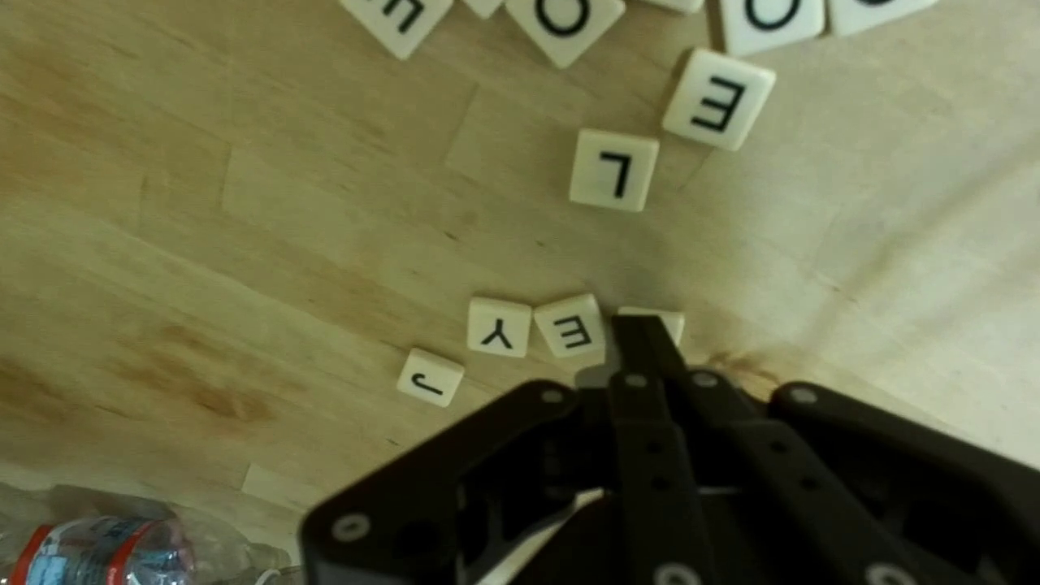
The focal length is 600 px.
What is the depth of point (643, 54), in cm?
13.1
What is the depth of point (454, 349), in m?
0.192
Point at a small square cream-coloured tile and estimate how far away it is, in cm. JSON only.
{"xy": [724, 88], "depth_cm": 12.9}
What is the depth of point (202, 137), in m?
0.157
